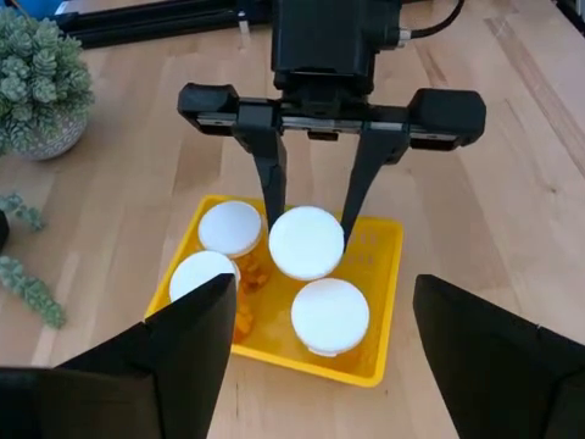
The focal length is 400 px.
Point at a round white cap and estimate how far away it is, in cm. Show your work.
Pixel: (330, 312)
Endpoints: (296, 333), (365, 298)
Span in pixels = sqrt((365 - 296)^2 + (333 - 298)^2) = 77 px
Real span: about 4.4 cm
Depth = focal length * real span / span in pixels = 400 * 4.4 / 77 = 22.9 cm
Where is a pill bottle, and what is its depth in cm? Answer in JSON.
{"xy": [230, 231], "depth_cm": 27.0}
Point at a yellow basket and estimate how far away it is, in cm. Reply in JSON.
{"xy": [379, 249], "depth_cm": 28.8}
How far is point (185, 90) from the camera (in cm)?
24.3
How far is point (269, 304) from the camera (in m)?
0.308
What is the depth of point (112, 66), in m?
0.550
